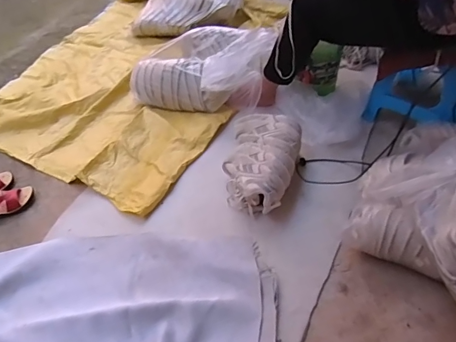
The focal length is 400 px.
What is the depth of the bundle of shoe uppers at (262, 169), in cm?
116.7
